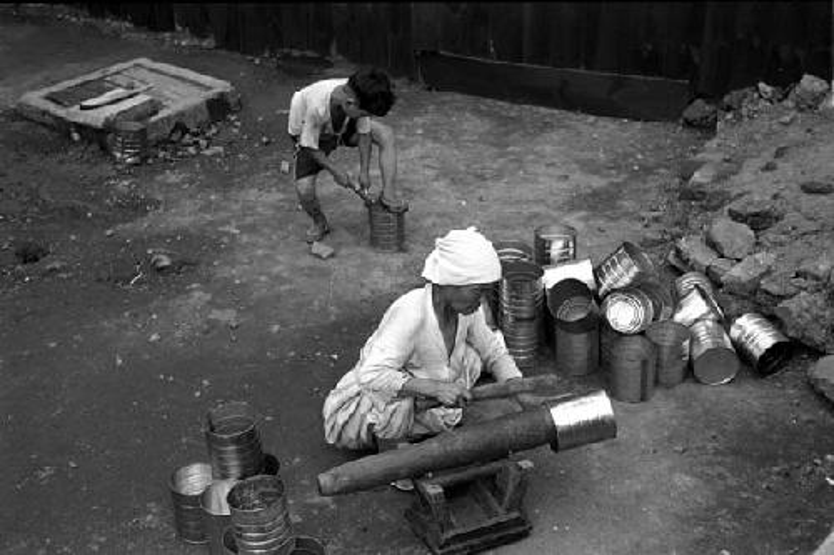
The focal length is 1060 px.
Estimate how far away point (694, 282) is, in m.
7.410
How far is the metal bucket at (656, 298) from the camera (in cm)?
703.9
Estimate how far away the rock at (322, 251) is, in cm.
869.5
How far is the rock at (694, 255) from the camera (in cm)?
786.5
